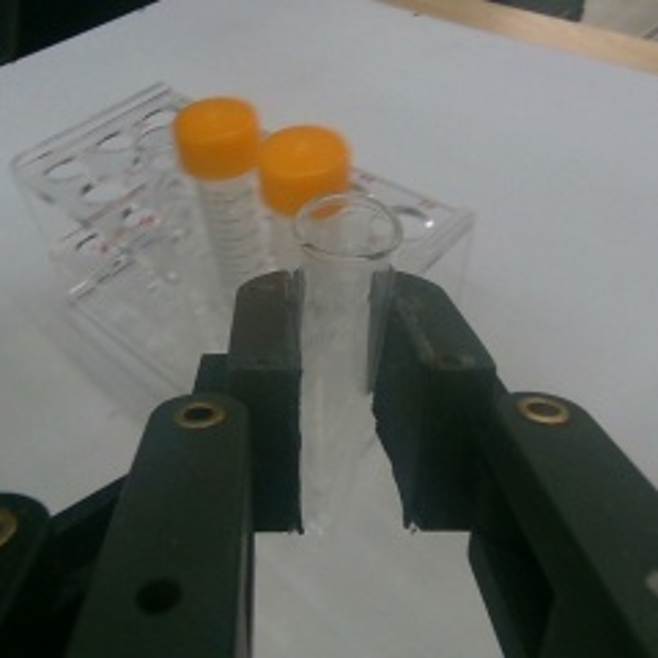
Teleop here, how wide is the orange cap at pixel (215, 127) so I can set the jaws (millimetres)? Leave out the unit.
19
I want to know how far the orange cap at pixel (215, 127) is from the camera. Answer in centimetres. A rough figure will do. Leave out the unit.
14
